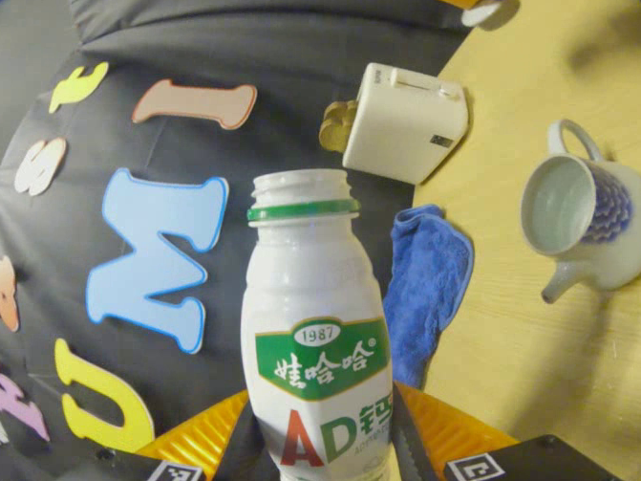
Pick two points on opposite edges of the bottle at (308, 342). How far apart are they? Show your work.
Real size ≈ 5.2 cm
Edges: (241, 349), (387, 334)
Size in the image = sqrt((387 - 241)^2 + (349 - 334)^2) = 147 px
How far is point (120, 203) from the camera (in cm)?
58.7
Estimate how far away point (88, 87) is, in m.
0.604
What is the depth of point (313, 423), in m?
0.094
